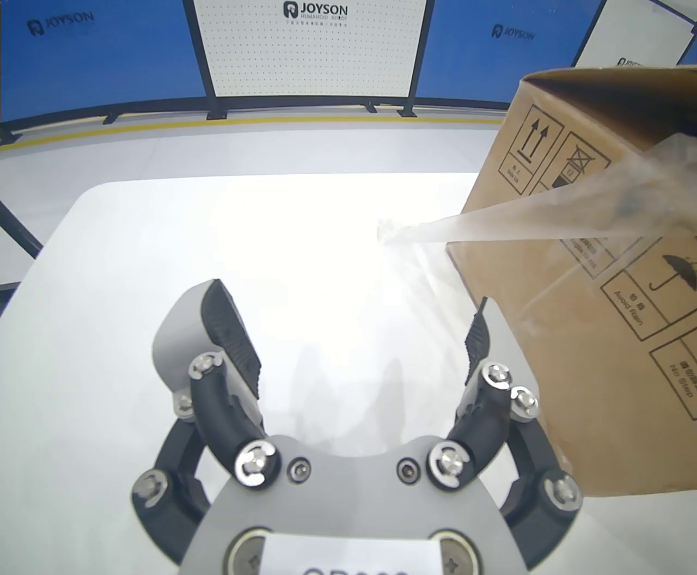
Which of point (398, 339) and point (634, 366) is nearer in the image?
point (634, 366)

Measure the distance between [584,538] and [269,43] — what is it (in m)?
2.40

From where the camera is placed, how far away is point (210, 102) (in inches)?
69.61

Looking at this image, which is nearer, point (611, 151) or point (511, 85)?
point (611, 151)

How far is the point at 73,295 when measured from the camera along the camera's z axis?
0.726ft

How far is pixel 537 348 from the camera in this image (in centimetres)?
17.9

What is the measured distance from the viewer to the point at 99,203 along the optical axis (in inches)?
11.59

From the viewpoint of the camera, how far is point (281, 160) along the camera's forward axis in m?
1.58

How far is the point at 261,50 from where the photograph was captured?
1.63 meters

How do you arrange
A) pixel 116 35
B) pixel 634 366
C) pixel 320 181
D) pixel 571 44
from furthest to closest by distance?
pixel 571 44, pixel 116 35, pixel 320 181, pixel 634 366

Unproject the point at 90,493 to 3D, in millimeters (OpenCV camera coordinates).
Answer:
(-162, 126, 142)

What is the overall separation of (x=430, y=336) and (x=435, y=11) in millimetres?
2519

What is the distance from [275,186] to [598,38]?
3552 millimetres

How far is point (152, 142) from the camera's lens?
1.57 metres

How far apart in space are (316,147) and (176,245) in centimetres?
169.8

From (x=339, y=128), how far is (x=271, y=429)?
2.15 metres

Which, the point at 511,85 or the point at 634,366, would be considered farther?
the point at 511,85

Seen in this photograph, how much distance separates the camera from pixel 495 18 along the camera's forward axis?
1780 millimetres

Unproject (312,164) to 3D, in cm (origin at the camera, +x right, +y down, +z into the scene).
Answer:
(-25.3, -75.9, 158.6)

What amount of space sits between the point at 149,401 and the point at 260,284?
0.12m

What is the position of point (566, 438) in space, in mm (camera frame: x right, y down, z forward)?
(138, 98, 159)

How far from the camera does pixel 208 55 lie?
61.61 inches

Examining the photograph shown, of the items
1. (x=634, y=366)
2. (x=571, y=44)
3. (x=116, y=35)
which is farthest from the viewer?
(x=571, y=44)
